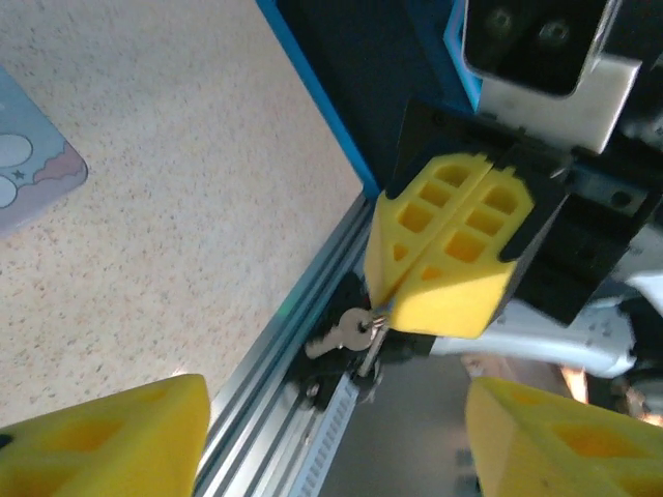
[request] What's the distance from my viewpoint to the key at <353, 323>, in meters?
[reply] Approximately 0.142 m
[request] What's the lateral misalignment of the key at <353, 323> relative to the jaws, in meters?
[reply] Right by 0.006 m
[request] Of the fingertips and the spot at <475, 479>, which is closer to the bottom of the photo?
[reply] The spot at <475, 479>
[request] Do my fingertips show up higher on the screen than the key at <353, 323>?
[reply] No
